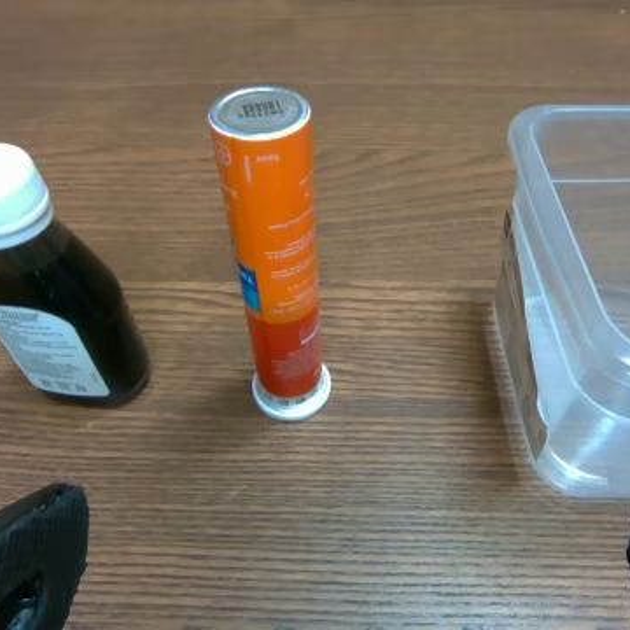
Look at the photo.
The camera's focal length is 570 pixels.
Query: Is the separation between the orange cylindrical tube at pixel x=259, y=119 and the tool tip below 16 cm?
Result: yes
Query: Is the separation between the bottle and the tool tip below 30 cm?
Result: yes
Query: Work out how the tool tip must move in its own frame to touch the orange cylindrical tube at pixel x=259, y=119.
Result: left by 2.5 cm, up by 5.3 cm and forward by 8.5 cm
